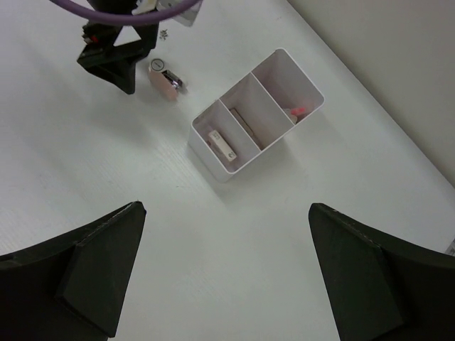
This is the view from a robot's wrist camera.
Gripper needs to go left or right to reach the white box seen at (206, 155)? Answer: left
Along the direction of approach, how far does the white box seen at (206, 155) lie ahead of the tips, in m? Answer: 0.198 meters
